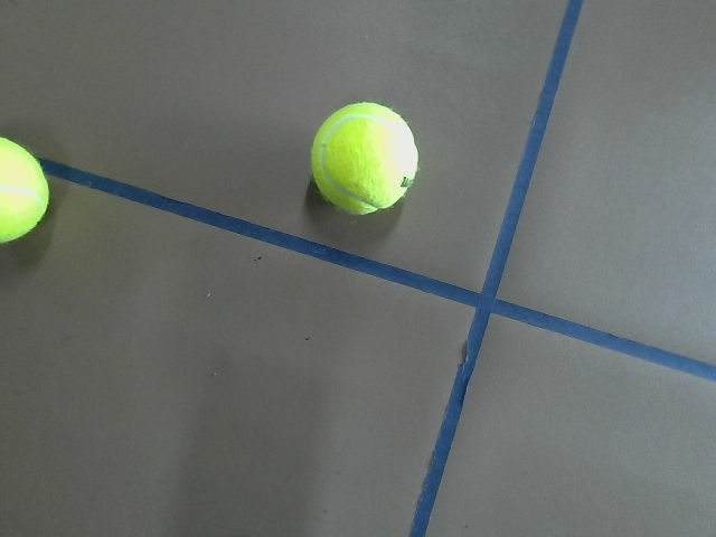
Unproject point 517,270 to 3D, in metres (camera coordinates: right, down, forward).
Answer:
(0.109, 0.002, 0.358)

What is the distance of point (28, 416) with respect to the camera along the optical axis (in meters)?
0.354

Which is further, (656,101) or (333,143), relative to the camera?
(656,101)

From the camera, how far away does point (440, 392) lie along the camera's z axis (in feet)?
1.156

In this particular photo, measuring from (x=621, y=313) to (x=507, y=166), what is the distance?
5.06 inches

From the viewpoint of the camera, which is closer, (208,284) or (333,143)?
(333,143)

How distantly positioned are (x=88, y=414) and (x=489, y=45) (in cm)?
38.1

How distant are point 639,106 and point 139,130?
1.165 ft

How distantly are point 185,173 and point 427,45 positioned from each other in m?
0.196

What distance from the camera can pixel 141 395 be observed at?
35.4 centimetres

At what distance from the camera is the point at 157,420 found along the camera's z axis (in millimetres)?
353

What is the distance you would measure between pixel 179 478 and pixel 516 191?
303 millimetres

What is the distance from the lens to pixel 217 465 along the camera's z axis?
0.350 meters

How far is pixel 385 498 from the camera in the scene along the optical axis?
0.347m

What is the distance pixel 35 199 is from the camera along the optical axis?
0.327m

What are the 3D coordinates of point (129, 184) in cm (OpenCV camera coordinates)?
(-16.2, -5.8, 36.5)

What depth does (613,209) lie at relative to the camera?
14.19 inches

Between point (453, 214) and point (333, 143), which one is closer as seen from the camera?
point (333, 143)

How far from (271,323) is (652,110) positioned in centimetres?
30.8

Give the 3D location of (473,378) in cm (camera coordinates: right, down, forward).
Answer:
(7.8, 7.6, 35.3)

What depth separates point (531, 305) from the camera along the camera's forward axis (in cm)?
35.6
